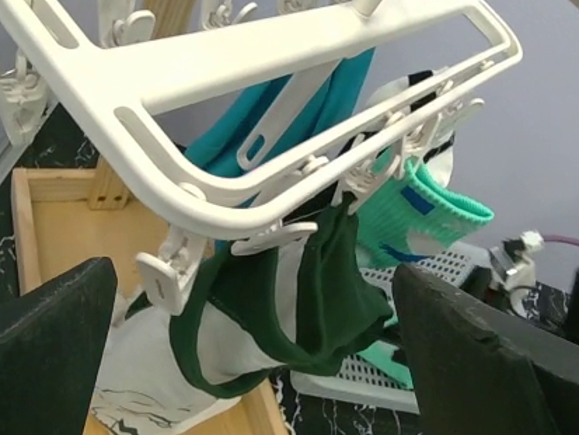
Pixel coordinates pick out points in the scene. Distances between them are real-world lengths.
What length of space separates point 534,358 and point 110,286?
0.103 metres

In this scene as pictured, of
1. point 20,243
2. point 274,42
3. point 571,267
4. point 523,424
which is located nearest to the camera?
point 523,424

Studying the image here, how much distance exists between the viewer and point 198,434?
58.5 centimetres

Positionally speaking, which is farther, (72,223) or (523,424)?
(72,223)

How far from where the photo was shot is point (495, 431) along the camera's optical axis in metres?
0.090

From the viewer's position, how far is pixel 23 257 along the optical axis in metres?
0.589

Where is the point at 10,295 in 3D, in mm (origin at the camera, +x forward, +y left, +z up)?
(600, 315, -88)

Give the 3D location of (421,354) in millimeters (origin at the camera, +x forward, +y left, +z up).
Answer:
(128, -30, -31)

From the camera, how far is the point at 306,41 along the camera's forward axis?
0.238m

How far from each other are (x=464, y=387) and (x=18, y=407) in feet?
0.257

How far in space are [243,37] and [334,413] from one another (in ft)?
1.843

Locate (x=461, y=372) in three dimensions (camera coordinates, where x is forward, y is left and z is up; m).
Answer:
(0.104, -0.032, -0.029)

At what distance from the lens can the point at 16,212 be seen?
0.627m

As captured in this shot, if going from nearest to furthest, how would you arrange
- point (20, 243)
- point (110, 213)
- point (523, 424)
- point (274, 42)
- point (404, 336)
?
point (523, 424)
point (404, 336)
point (274, 42)
point (20, 243)
point (110, 213)

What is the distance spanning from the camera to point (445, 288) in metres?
0.121

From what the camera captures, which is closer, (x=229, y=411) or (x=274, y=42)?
(x=274, y=42)

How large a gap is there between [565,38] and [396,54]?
21.2cm

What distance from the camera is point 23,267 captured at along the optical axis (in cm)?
58.6

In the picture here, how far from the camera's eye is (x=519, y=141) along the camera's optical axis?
82.0 centimetres

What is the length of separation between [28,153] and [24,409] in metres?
0.736

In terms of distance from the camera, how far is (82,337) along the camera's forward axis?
0.120m
